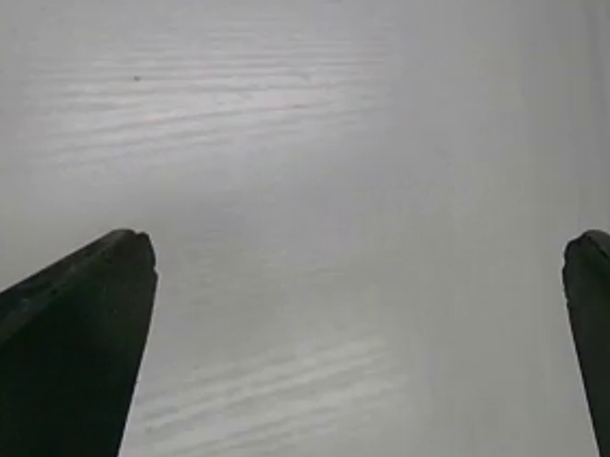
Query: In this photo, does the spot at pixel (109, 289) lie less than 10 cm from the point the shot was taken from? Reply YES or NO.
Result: NO
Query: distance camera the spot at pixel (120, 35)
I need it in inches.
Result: 10.8 in
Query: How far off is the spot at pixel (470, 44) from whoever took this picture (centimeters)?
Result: 34.2 cm
